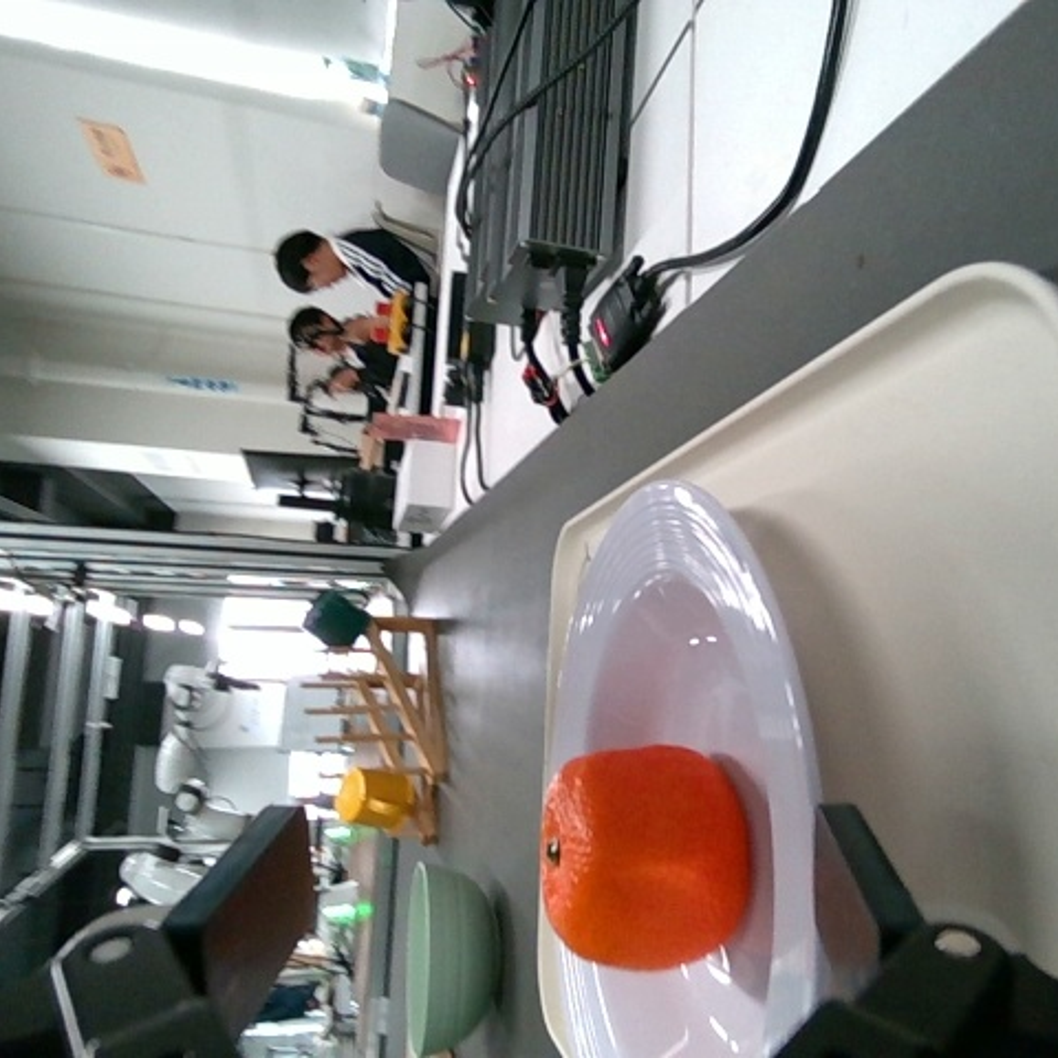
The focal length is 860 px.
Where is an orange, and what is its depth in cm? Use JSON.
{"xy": [646, 847], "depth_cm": 24.7}
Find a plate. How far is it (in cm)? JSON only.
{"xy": [679, 660], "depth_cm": 33.4}
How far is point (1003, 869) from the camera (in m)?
0.162
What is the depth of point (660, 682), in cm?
35.0
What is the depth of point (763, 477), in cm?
28.0
